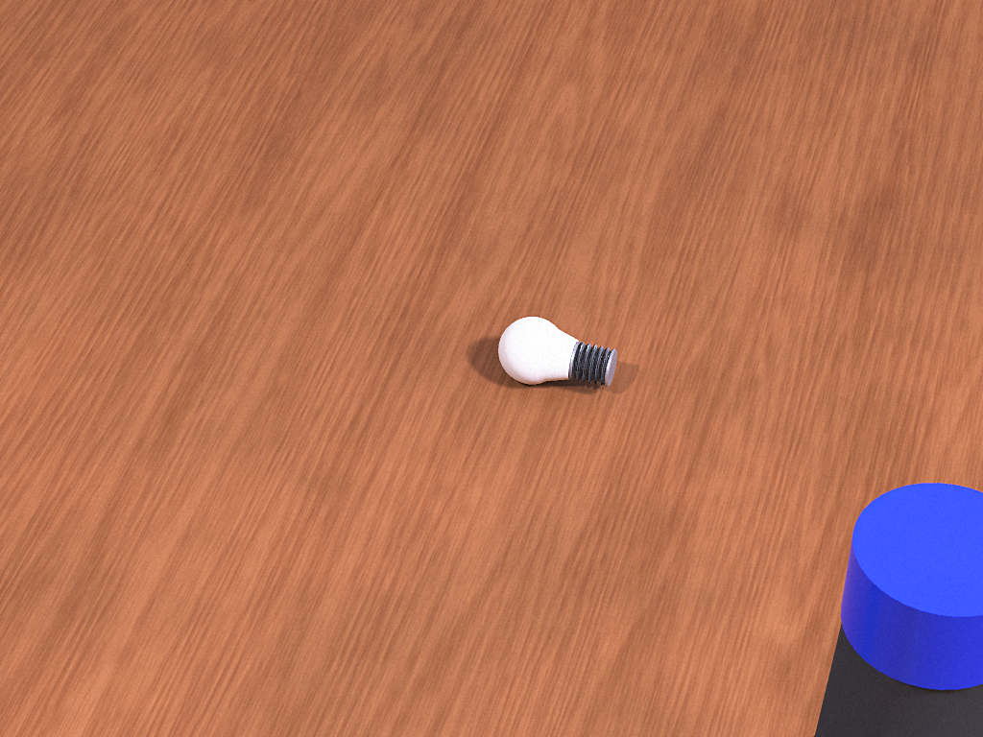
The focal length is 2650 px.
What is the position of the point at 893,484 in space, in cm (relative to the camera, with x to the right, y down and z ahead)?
(11.6, 3.4, 76.9)

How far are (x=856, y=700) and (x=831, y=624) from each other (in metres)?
0.294

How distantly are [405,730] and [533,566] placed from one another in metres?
0.070

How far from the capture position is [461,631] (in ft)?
2.364

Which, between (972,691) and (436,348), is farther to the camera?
(436,348)

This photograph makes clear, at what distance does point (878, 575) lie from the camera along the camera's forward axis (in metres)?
0.418

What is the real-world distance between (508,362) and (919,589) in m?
0.378

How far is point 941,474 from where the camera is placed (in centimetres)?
77.2

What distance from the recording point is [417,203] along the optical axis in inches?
33.93

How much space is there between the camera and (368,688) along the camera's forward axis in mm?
704

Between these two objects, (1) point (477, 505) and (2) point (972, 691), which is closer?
(2) point (972, 691)

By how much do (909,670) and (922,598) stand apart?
0.014 meters

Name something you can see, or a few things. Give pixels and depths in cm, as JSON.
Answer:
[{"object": "bulb", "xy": [552, 355], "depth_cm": 78.4}]

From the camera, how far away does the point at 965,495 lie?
0.433 meters

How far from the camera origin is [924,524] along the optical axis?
16.82 inches

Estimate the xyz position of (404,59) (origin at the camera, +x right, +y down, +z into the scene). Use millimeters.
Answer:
(-30, -107, 923)

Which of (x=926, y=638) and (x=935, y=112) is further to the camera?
(x=935, y=112)

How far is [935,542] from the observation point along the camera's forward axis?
0.424 meters
